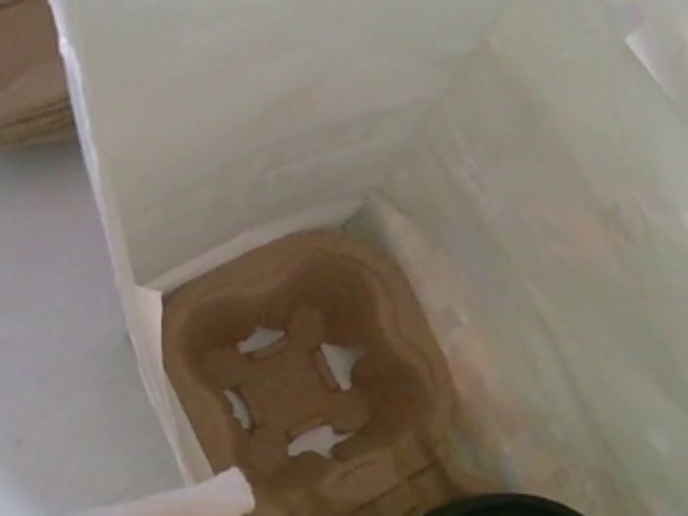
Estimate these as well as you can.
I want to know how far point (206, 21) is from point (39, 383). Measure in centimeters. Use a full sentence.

The real-world distance between point (206, 21) and point (39, 383) is approximately 23.1 cm.

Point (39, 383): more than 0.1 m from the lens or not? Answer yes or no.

yes

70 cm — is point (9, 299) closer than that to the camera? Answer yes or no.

yes

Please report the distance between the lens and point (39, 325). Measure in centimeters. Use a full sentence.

The camera sees point (39, 325) at a depth of 32.6 cm.

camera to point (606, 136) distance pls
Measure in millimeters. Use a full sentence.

From the lens, point (606, 136) is about 188 mm away.

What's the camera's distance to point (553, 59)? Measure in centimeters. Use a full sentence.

Point (553, 59) sits 19.4 cm from the camera.

